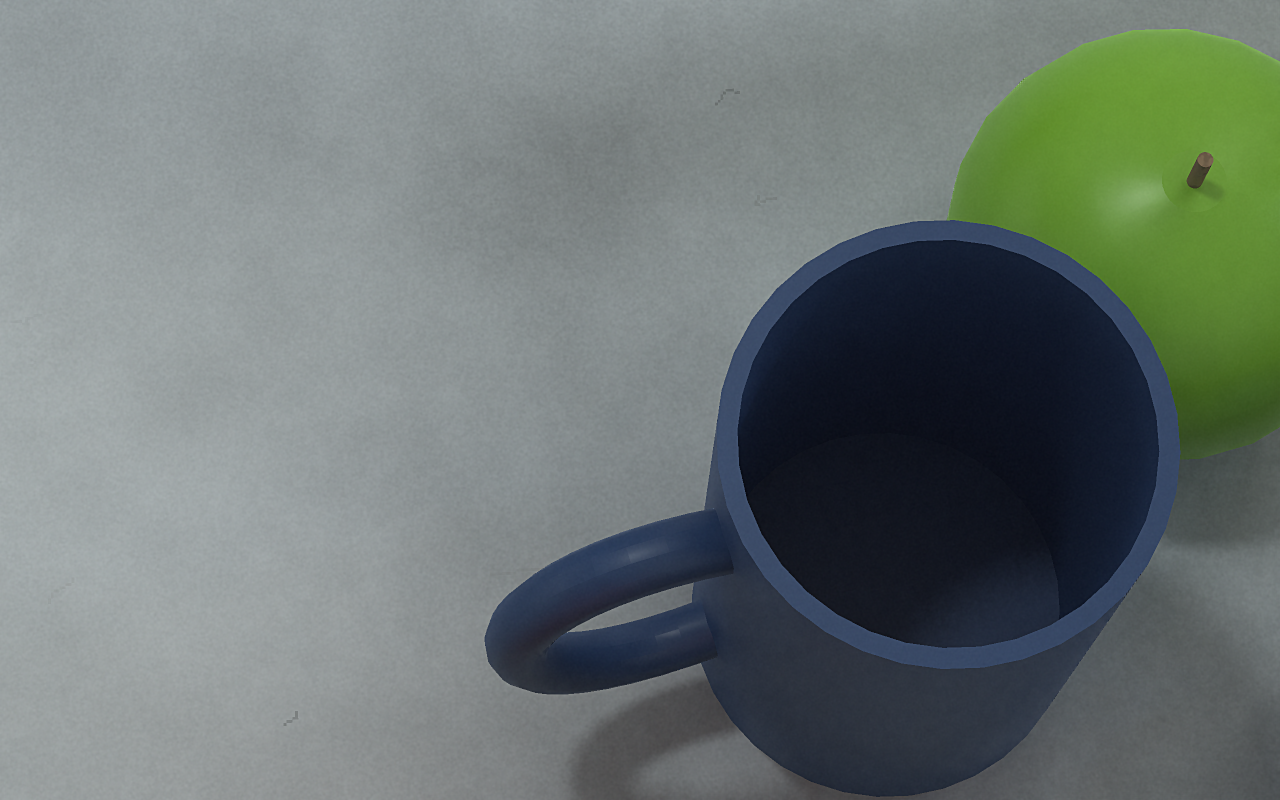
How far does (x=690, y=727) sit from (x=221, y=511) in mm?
89

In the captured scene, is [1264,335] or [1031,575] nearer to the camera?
[1264,335]

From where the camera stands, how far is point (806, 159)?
0.631 m

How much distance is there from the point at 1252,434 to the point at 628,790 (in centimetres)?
12.0

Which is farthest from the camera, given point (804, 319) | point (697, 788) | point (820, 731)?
point (697, 788)

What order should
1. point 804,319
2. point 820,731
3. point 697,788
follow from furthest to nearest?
1. point 697,788
2. point 820,731
3. point 804,319

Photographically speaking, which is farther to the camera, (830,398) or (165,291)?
(165,291)

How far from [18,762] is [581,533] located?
10.3 centimetres

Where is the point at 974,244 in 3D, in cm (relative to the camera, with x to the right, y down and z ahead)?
(4.8, -2.2, 51.1)

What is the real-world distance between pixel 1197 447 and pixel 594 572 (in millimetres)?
120

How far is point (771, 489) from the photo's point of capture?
2.004 feet

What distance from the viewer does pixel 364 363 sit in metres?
0.620

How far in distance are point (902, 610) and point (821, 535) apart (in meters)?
0.019

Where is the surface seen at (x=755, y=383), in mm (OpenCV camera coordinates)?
(17, -2, 526)

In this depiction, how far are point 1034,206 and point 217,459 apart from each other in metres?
0.150

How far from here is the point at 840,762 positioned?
0.577 m

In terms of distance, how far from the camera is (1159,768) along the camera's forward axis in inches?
23.74

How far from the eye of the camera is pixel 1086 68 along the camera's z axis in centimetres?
57.7

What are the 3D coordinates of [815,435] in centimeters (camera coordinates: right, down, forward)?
(3.0, 0.6, 60.5)

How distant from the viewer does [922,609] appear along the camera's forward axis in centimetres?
60.6

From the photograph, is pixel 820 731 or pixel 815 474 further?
pixel 815 474

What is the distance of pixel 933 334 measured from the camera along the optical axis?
555mm

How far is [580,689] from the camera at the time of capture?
1.871ft
